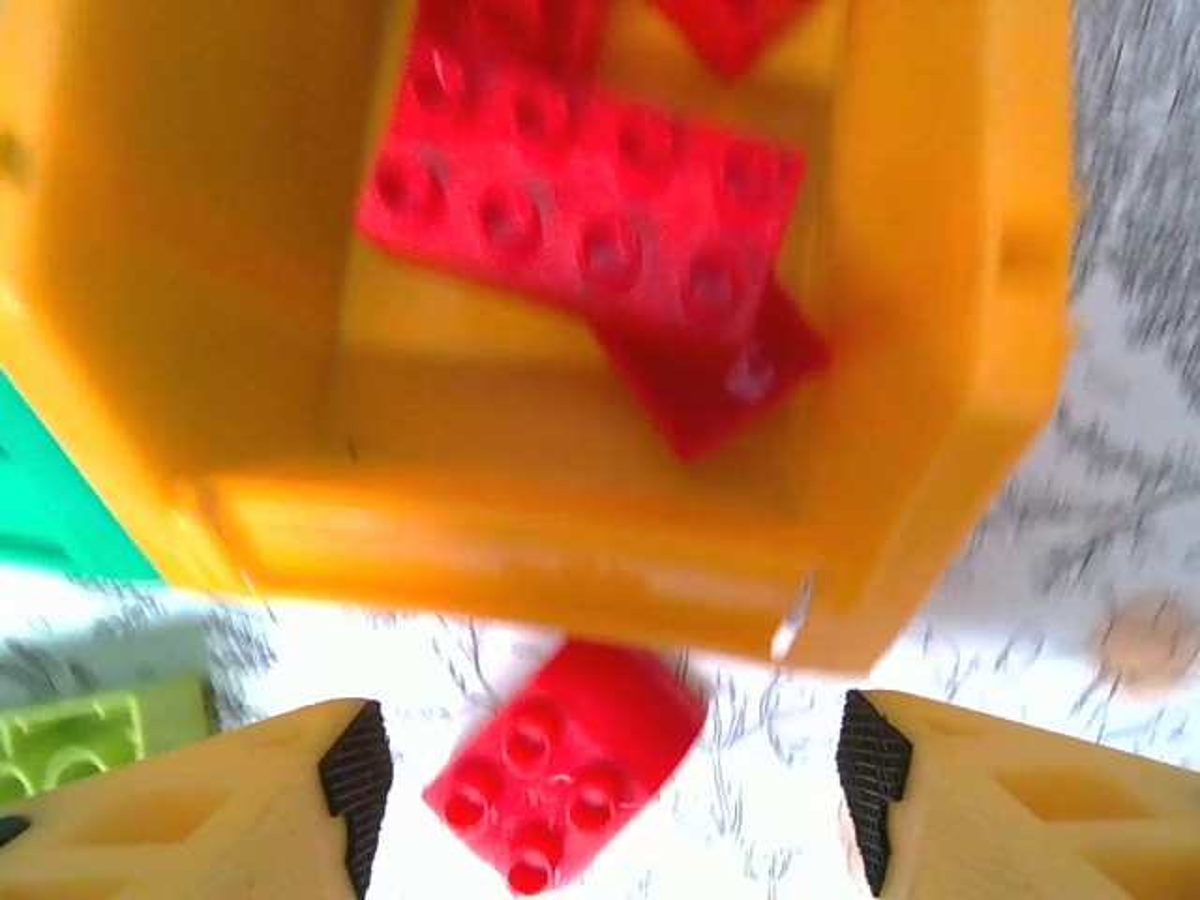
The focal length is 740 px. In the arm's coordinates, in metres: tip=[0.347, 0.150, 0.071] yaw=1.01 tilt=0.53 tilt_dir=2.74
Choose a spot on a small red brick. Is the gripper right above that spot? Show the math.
Small red brick: pixel (555, 760)
Where the gripper would land: (635, 654)
Error right in the picture: about -0.014 m
Error up in the picture: about -0.018 m
Picture right, in the arm's axes = (cos(yaw), sin(yaw)) = (cos(1.01), sin(1.01)) = (0.532, 0.847)
Picture up, in the arm's axes = (-sin(yaw), cos(yaw)) = (-0.847, 0.532)
Move = error right * picture right + error up * picture up = -0.014 * (0.532, 0.847) + (-0.018) * (-0.847, 0.532) = (0.008, -0.021) m
Target = tip + move = (0.347, 0.150) + (0.008, -0.021) = (0.355, 0.129) m
Length of the move = sqrt(0.008^2 + (-0.021)^2) = 0.022 m
Lined up (within 0.02 m)? 0.022 >= 0.02, so no
